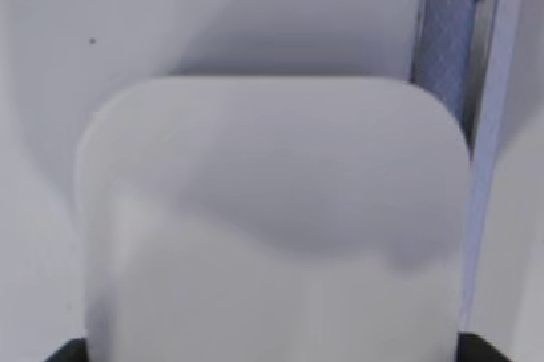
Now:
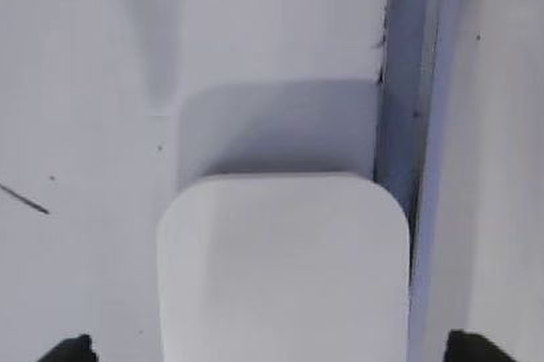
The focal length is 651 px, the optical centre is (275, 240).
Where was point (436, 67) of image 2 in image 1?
out of view
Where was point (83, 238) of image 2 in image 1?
out of view
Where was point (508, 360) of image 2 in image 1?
on the gripper
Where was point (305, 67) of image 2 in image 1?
out of view
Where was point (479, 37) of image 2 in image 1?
out of view
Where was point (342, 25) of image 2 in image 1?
out of view
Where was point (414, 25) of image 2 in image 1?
out of view
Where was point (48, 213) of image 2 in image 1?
out of view
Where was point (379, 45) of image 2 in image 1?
out of view
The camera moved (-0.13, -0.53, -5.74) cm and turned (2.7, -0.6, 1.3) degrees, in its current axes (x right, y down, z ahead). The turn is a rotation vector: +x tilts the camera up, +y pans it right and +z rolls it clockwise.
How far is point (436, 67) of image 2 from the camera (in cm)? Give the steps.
In image 1: out of view, so can't triangulate
Depth by eye: about 17.7 cm
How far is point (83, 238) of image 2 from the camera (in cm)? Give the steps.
In image 1: out of view, so can't triangulate
Depth by eye: about 18.6 cm
